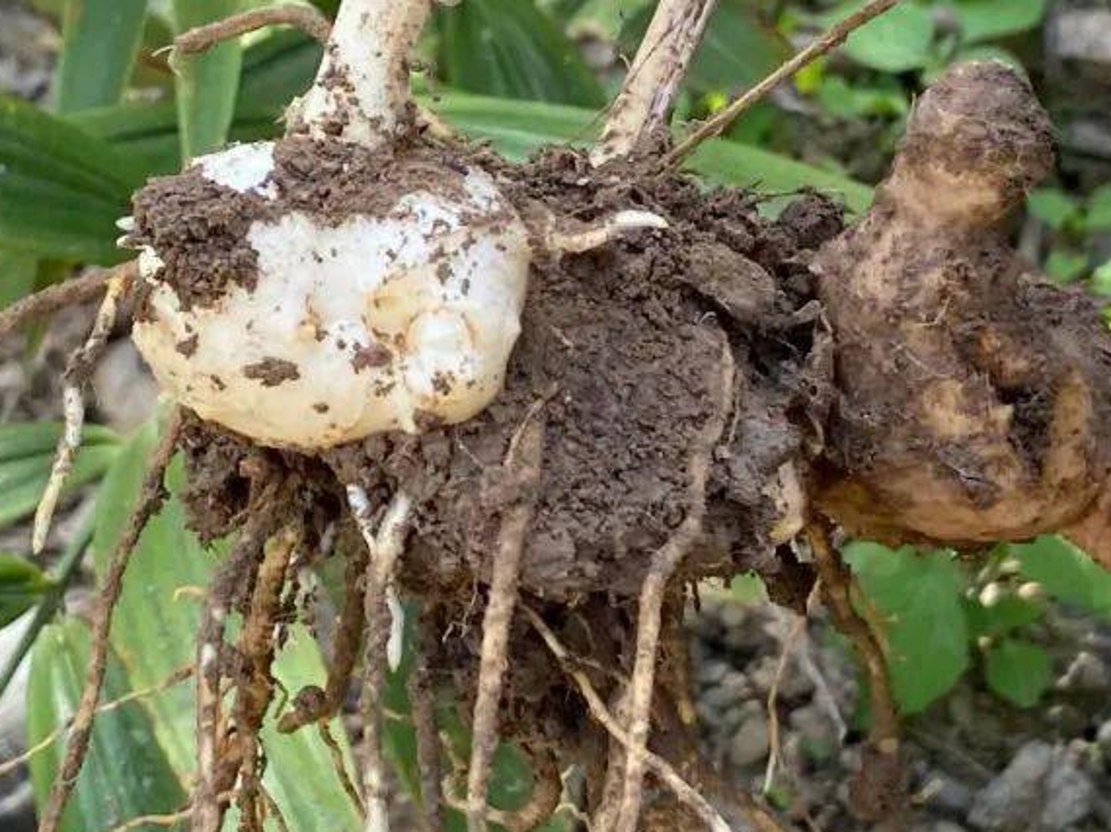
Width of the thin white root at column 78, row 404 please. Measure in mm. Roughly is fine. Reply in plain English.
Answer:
The thin white root at column 78, row 404: about 3 mm.
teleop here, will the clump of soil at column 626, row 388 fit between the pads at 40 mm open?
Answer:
nope
